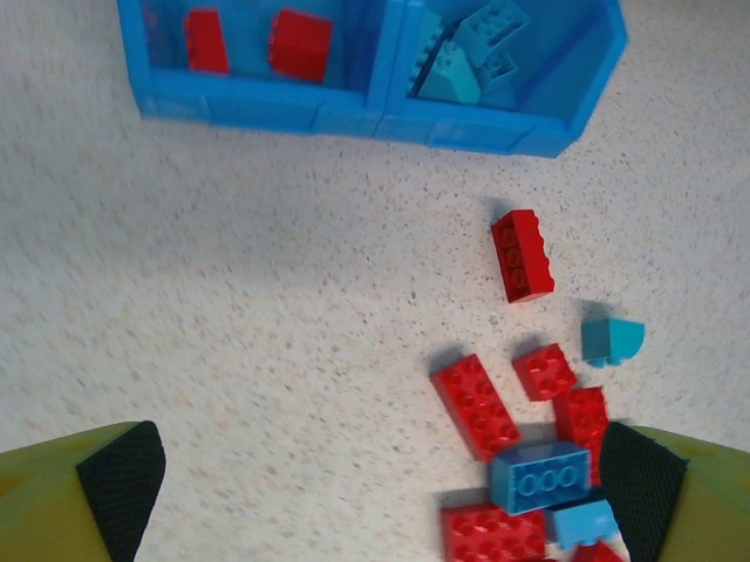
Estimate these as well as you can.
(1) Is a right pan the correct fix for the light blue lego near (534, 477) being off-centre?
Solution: yes
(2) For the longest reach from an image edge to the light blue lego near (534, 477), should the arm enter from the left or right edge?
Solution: left
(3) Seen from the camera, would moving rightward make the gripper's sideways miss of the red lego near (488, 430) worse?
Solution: no
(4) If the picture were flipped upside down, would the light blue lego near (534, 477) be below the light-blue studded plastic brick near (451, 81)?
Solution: no
